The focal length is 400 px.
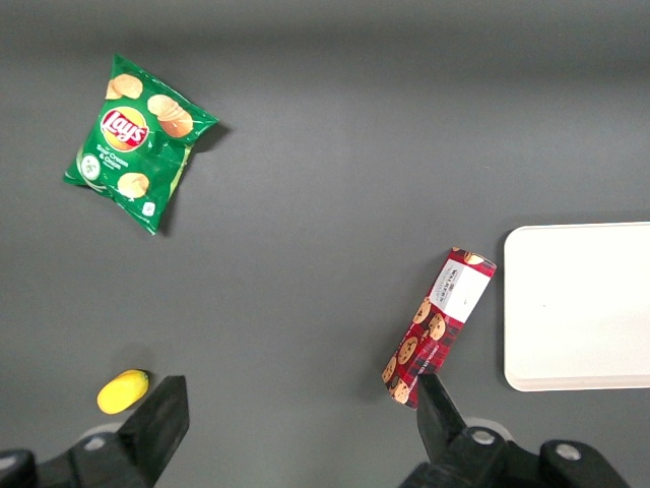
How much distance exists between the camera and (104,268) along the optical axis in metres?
0.60

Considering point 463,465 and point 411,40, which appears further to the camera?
point 411,40

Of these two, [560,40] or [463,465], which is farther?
[560,40]

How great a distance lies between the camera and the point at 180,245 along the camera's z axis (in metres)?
0.60

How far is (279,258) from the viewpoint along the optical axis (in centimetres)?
60.7

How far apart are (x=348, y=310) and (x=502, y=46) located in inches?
17.96

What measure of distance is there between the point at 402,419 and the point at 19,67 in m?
0.79

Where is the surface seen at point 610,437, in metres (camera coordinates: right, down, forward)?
(0.460, 0.306, 0.637)

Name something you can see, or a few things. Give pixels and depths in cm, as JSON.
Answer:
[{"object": "box", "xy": [439, 326], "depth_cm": 53.5}]

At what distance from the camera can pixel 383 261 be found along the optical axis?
23.98 inches

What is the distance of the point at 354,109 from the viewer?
1.918 ft

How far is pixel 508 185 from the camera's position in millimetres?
596

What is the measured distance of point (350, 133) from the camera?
0.59m

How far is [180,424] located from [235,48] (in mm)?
568

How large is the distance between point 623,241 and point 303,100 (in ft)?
1.77

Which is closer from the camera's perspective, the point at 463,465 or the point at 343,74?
the point at 463,465

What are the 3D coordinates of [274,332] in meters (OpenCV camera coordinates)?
(-0.083, 0.131, 0.619)

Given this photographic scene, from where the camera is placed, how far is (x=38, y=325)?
0.61m
